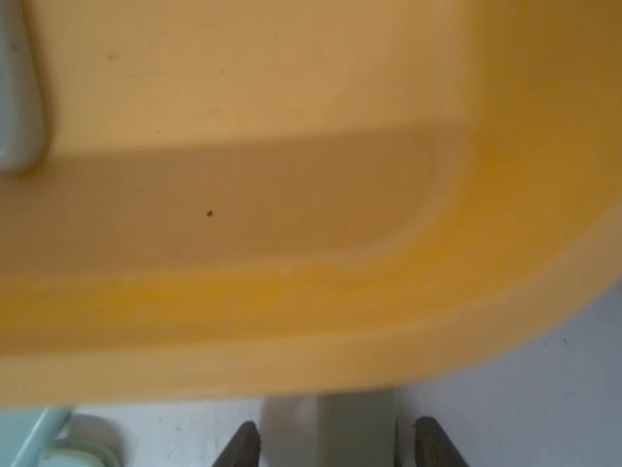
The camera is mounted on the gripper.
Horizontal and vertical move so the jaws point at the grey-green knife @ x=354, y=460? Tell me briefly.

Correction is 1.0 centimetres right and 0.5 centimetres down.

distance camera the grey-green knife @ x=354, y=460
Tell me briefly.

Looks like 9.4 centimetres.

